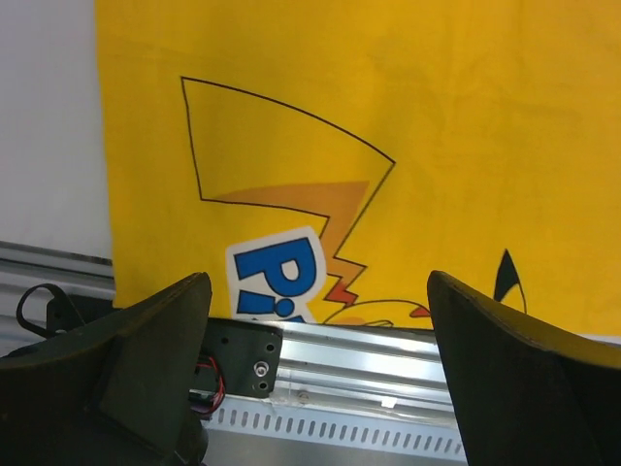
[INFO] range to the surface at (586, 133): 30.2 cm
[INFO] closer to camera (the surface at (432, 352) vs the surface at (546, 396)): the surface at (546, 396)
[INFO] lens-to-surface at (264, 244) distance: 31.6 cm
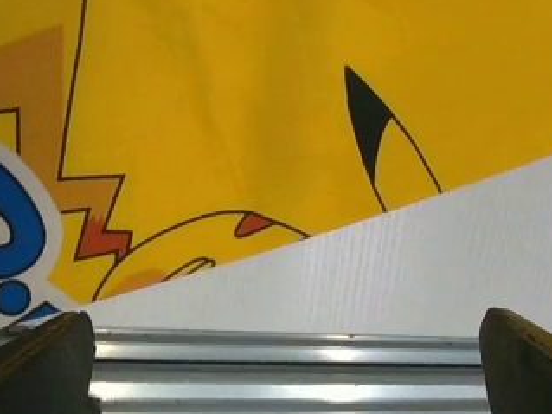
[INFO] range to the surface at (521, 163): 37.4 cm
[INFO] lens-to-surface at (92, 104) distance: 31.4 cm
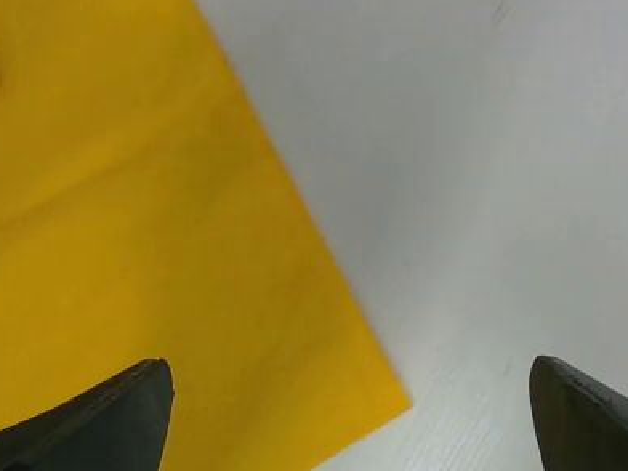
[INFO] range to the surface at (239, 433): 33.0 cm
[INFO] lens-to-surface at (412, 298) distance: 34.1 cm
